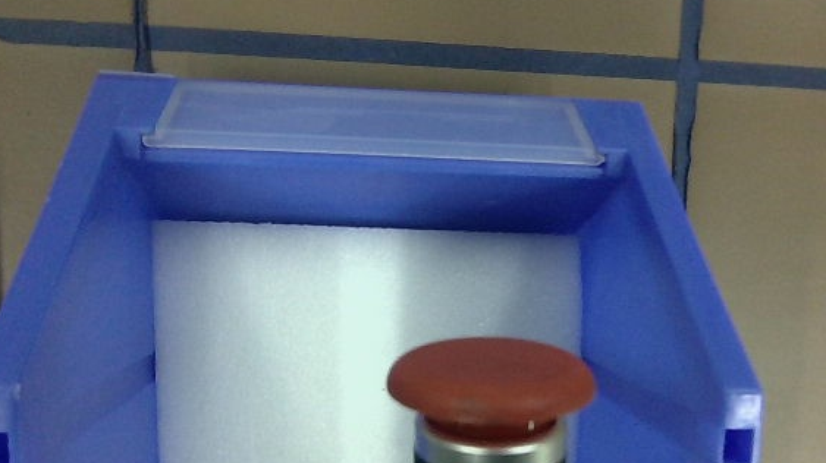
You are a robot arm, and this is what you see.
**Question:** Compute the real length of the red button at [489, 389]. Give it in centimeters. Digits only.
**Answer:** 4.3

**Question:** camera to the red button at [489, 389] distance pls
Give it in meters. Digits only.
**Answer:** 0.134

